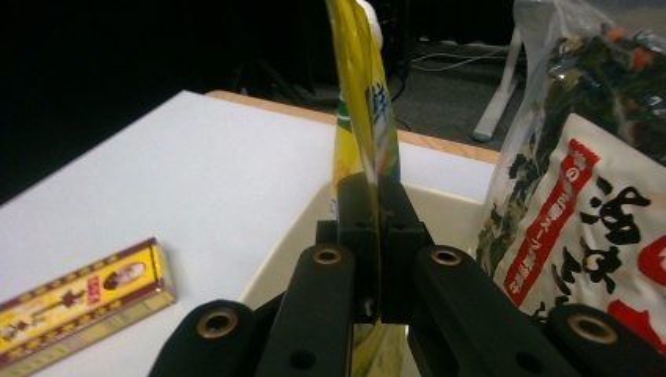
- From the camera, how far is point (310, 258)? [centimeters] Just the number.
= 7.2
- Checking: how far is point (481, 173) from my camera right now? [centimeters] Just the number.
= 34.4
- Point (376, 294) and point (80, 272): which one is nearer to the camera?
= point (376, 294)
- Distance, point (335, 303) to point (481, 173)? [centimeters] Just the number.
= 32.4
